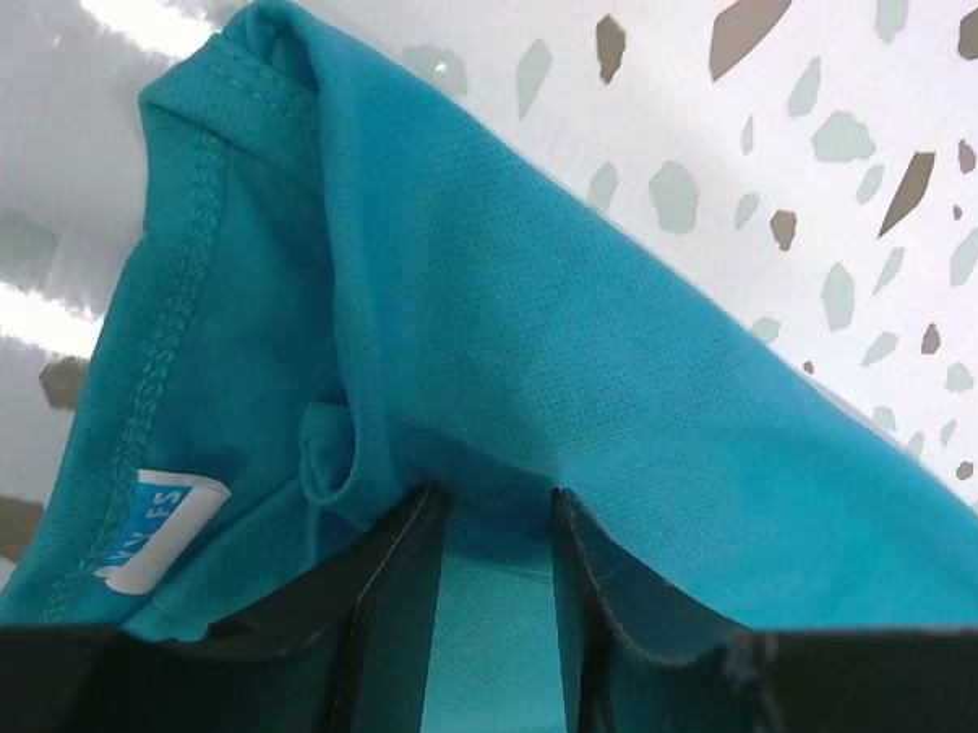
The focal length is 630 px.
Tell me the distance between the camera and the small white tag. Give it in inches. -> 4.8
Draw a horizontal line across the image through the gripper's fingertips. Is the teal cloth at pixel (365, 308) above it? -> yes
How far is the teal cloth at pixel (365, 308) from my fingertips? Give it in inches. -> 2.1
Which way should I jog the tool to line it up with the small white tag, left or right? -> left
